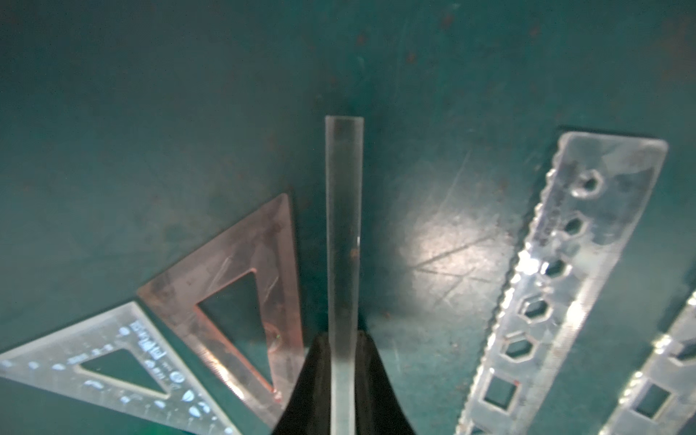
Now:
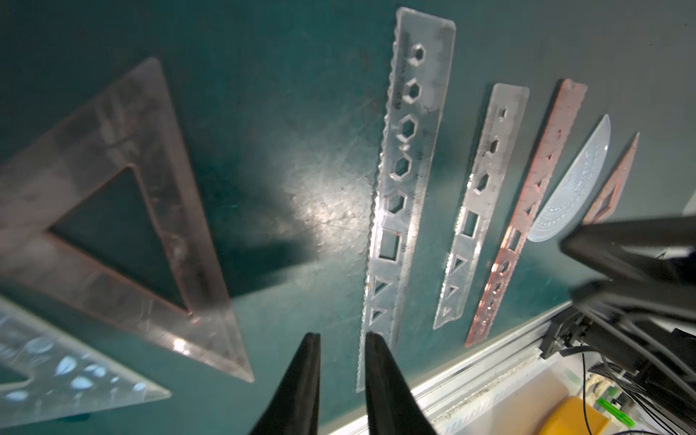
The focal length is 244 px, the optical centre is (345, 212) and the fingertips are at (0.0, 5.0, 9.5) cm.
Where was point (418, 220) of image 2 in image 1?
[553, 375]
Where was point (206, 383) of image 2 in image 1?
out of view
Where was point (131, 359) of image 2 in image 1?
[227, 407]
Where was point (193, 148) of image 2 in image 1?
[302, 259]
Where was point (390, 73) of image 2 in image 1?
[538, 205]
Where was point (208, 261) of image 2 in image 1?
[296, 352]
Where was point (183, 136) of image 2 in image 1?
[296, 250]
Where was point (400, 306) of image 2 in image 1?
out of view
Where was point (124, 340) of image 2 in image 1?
[226, 392]
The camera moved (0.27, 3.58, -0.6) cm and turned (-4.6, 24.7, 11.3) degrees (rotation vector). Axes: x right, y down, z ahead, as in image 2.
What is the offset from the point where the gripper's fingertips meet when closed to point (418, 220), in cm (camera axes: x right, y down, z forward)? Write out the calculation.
Same point in image 1: (553, 375)
Lens distortion: small, but non-square pixels can throw off triangulation
Estimated depth ≈ 13.8 cm
Right of the camera = (x - centre x) · depth / focal length = (418 - 345) · 13.8 / 244 = 4.1 cm
Down from the camera = (y - centre y) · depth / focal length = (220 - 212) · 13.8 / 244 = 0.5 cm
From the fingertips = (right, down, depth) - fingertips = (4.1, 0.5, 13.8) - (0.0, 5.0, 9.5) = (4.1, -4.5, 4.3) cm
Between the fingers? no
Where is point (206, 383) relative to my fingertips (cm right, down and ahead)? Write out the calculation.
Same point in image 1: out of view, so can't triangulate
Estimated depth ≈ 11.5 cm
Right of the camera ≈ -6.6 cm
Down from the camera ≈ 7.6 cm
From the fingertips = (right, down, depth) - fingertips = (-6.6, 7.6, 11.5) - (0.0, 5.0, 9.5) = (-6.6, 2.6, 2.0) cm
Between the fingers? no
